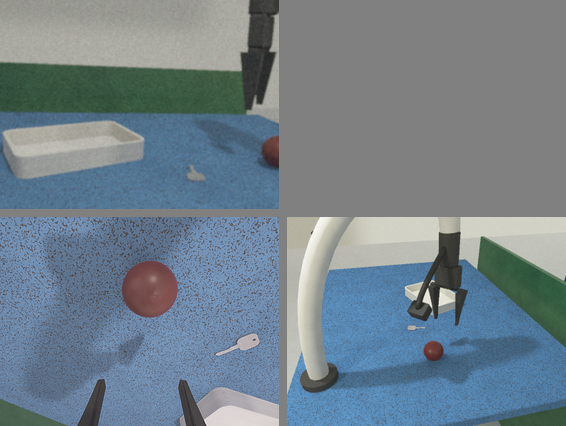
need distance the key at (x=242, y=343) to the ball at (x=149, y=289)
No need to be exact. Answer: 18 cm
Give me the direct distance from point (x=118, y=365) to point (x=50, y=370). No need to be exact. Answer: 12 cm
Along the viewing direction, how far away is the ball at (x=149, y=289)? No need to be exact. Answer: 13 cm
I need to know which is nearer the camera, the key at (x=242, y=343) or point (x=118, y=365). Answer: The key at (x=242, y=343)
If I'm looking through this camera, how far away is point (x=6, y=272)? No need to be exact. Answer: 18 cm
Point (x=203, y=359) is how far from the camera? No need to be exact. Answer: 25 cm
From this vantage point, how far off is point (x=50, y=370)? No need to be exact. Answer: 28 cm
